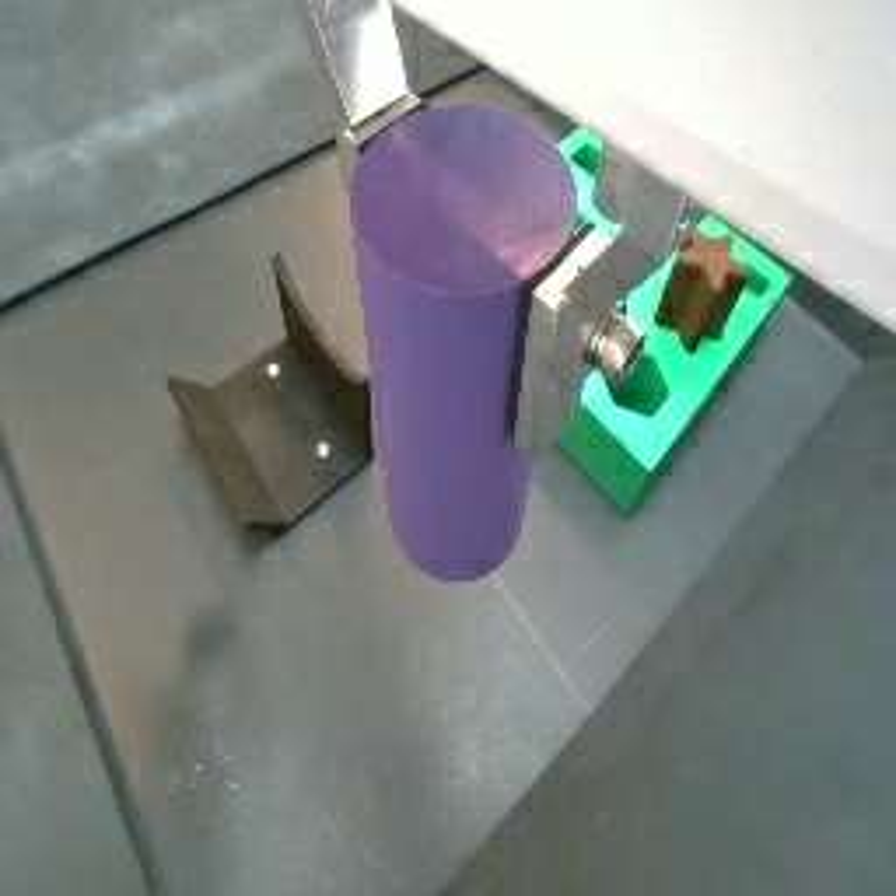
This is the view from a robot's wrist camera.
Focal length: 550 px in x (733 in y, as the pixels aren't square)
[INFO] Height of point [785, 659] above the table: 7 centimetres.
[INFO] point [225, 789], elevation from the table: 0 centimetres.
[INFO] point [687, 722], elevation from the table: 5 centimetres.
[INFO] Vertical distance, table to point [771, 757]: 8 centimetres.
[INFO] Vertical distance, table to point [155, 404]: 0 centimetres.
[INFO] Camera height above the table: 36 centimetres.
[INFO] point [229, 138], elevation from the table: 3 centimetres.
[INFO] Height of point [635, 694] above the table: 2 centimetres.
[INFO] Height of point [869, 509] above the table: 6 centimetres.
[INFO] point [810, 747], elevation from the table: 9 centimetres.
